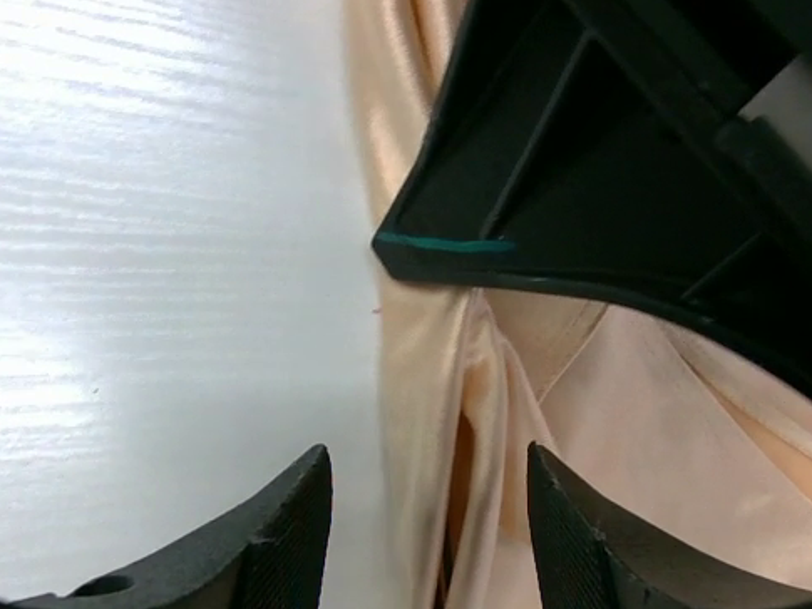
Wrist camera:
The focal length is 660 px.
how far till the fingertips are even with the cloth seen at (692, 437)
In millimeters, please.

roughly 45 millimeters

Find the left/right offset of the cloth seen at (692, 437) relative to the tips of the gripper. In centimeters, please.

right: 8.9 centimeters

